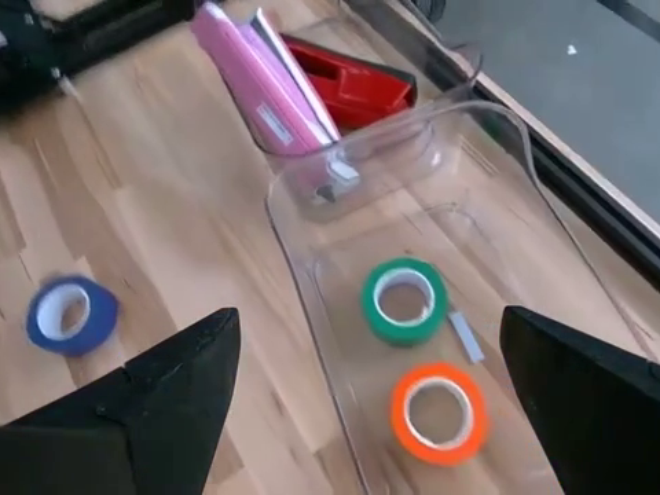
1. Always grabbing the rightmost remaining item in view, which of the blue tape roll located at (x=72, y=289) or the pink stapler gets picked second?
the blue tape roll
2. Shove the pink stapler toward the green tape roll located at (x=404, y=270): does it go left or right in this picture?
right
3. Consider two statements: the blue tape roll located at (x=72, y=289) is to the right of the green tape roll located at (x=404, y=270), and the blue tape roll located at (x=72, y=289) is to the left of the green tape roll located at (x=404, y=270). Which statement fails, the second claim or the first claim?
the first claim
